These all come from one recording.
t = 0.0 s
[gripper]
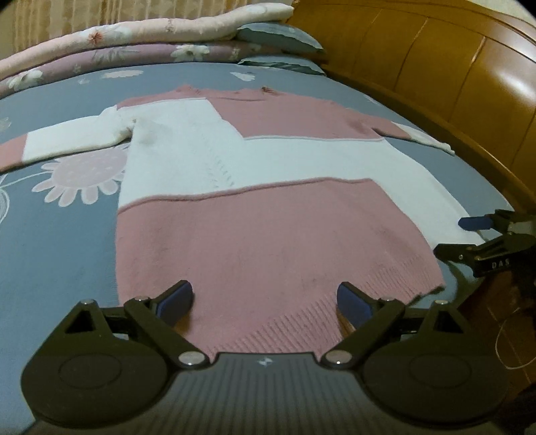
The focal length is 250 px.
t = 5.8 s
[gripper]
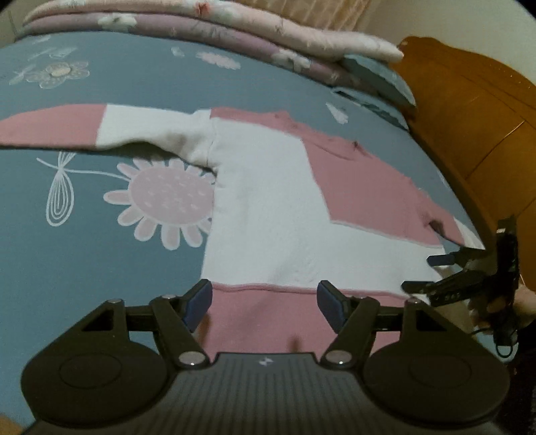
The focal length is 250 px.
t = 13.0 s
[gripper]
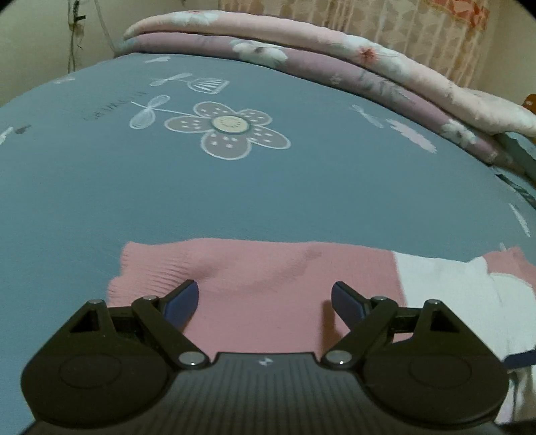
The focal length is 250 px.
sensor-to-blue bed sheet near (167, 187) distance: 21.9 cm
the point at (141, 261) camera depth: 15.2 cm
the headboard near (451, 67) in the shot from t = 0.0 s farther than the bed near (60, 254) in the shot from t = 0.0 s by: 37.1 cm
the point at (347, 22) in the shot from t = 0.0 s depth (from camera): 86.1 cm
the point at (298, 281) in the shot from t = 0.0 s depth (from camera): 17.1 cm
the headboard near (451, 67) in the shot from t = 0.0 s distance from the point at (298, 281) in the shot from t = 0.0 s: 88.6 cm
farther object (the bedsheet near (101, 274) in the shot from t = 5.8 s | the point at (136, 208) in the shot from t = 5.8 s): the point at (136, 208) in the shot from t = 5.8 s
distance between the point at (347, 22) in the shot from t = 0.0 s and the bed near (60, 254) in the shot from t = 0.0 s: 135.7 cm
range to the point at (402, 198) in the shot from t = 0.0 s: 28.7 cm
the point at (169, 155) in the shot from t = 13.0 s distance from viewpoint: 25.4 cm
